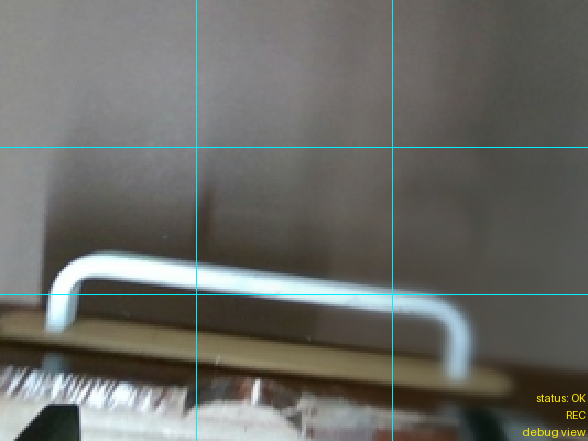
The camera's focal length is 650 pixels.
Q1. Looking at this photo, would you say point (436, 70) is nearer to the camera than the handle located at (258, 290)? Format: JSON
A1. {"answer": false}

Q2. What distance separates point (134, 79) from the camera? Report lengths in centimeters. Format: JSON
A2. {"answer_cm": 38.7}

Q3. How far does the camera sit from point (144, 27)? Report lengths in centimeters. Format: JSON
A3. {"answer_cm": 38.1}

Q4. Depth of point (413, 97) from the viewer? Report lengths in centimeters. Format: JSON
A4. {"answer_cm": 38.8}

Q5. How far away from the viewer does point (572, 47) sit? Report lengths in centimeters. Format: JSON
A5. {"answer_cm": 38.3}

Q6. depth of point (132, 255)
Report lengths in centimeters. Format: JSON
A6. {"answer_cm": 40.6}

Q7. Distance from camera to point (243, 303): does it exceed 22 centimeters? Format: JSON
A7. {"answer": true}

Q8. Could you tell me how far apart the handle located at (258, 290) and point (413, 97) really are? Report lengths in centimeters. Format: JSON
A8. {"answer_cm": 18.0}

